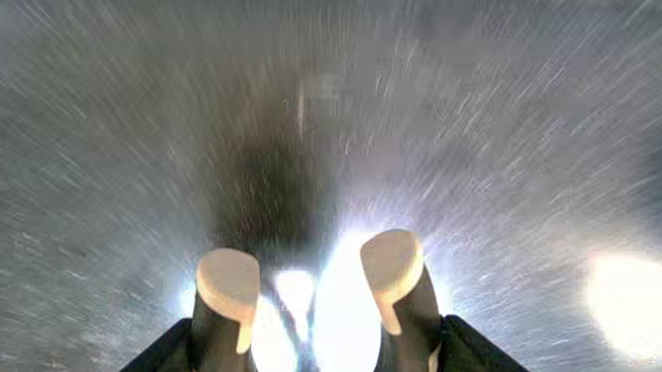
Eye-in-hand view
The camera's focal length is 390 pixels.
Pixel <395, 38> closer than 100 mm to the lens?
no
What depth would a depth sensor at the camera report for pixel <501, 256> in millimeters?
186
Work out whether pixel <187, 296> or pixel <550, 244> is the more distant one.
pixel <550, 244>
Is it more than 110 mm from the camera to pixel <511, 67>?
yes
Where along the depth axis is pixel <277, 60>, counting from the camera in millimeters?
162
